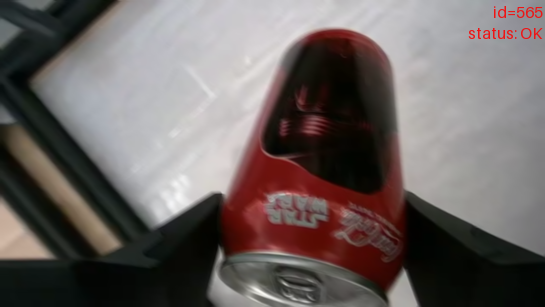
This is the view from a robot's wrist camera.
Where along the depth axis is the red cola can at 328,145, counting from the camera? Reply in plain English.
The red cola can at 328,145 has a depth from the camera of 0.088 metres.
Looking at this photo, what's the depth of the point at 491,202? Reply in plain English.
The picture puts the point at 491,202 at a depth of 0.245 metres.
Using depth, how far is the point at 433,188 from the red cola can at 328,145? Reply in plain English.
The direct distance between the point at 433,188 and the red cola can at 328,145 works out to 0.203 metres.
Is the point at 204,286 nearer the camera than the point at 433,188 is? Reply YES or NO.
YES
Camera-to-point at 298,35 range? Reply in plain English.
Along the camera's viewing axis, the point at 298,35 is 0.237 metres out.
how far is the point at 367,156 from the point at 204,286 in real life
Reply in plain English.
The point at 367,156 lies at a distance from the point at 204,286 of about 0.067 metres.
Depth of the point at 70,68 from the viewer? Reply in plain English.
The point at 70,68 sits 0.244 metres from the camera.
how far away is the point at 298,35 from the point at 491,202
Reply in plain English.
As the crow flies, the point at 491,202 to the point at 298,35 is 0.228 metres.
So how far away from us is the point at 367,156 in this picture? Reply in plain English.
Measured from the camera, the point at 367,156 is 0.088 metres away.
